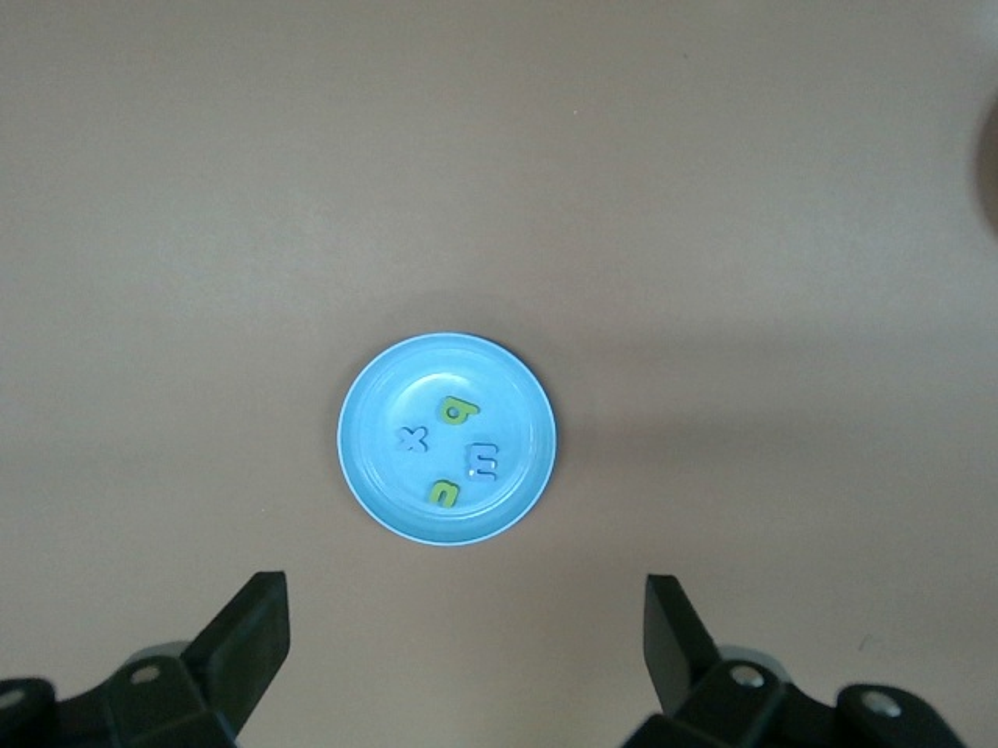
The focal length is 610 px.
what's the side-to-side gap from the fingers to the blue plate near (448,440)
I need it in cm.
left by 4.3
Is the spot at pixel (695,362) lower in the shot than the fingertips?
no
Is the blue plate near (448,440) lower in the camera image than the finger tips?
no
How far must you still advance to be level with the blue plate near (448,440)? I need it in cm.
40.8
